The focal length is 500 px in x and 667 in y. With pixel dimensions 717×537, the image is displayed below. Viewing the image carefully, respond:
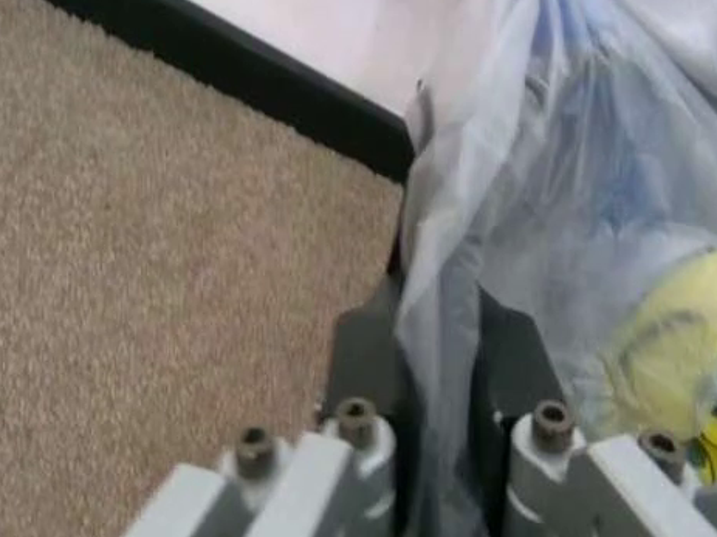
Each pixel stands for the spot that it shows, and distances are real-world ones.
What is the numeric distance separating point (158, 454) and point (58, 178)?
0.157m

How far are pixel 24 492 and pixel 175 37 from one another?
261 mm

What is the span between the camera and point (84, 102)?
0.376 meters

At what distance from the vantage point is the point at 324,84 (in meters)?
0.410

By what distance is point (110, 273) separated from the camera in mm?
333

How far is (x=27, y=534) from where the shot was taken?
0.866ft

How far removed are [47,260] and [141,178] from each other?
0.075m

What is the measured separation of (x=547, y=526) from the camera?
86 mm

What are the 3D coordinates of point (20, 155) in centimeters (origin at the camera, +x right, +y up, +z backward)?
(-22.1, 5.5, -34.3)

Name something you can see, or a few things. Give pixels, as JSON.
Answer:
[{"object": "garbage bag", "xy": [637, 222]}]

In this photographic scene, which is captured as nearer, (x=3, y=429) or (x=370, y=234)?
(x=3, y=429)

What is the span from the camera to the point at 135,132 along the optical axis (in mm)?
381

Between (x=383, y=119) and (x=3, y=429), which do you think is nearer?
(x=3, y=429)

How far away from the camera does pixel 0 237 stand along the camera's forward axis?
0.318 meters

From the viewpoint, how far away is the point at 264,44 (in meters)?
0.395

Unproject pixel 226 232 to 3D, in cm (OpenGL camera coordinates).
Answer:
(-9.6, 1.9, -37.5)

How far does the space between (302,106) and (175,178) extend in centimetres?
11.1
